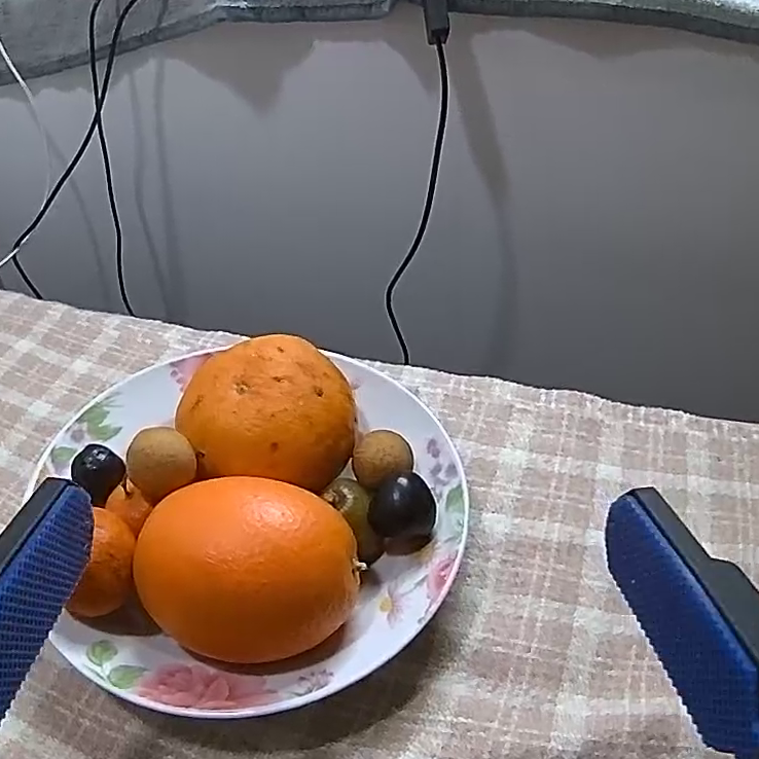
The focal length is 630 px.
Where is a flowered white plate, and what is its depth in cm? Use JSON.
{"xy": [120, 651], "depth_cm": 18.7}
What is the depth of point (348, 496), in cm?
22.9
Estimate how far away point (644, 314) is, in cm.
43.5
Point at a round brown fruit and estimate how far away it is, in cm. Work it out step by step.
Position in the image: (383, 457)
Edges: (353, 469), (408, 443)
Apparent size = √((408 − 353)² + (469 − 443)²) = 61 px
Physical size ≈ 2.4 cm
Distance from the camera = focal length × physical size / apparent size = 630 × 2.4 / 61 = 24.8 cm
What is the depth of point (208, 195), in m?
0.494
